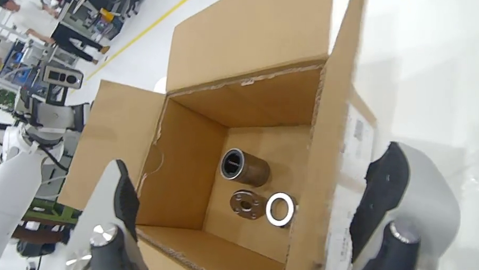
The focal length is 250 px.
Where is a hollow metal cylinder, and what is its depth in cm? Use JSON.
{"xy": [241, 168], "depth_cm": 38.8}
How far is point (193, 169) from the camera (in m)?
0.50
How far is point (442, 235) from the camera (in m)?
0.07
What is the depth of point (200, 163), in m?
0.51
